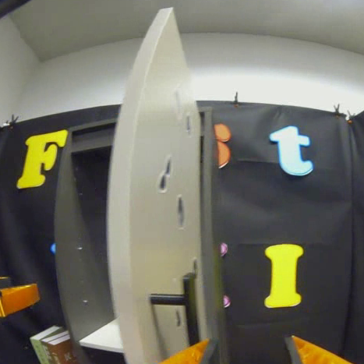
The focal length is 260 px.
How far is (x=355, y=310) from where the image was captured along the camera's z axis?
767mm

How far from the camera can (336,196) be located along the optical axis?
37.75 inches

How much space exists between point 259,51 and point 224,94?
48.0 cm

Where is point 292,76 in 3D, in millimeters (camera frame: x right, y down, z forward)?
(560, -705, 1207)

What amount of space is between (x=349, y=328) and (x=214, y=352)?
1.175m

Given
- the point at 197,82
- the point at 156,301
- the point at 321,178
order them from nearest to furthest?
the point at 156,301, the point at 321,178, the point at 197,82

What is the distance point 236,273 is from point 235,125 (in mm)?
712

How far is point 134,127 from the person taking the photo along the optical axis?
15.3 cm

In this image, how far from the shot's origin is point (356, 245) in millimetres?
871

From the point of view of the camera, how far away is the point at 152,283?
0.158 m

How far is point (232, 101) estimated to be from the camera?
1129 millimetres

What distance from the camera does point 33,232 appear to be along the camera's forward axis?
85.6 centimetres

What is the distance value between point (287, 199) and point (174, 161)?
0.836 metres

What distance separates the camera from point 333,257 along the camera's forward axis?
0.886m

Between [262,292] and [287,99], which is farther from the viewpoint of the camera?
[287,99]

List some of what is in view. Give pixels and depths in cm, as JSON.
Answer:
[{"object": "door", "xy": [151, 211], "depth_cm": 17.9}]

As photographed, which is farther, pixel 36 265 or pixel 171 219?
pixel 36 265

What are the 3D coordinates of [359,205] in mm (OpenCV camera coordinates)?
(774, 90, 894)
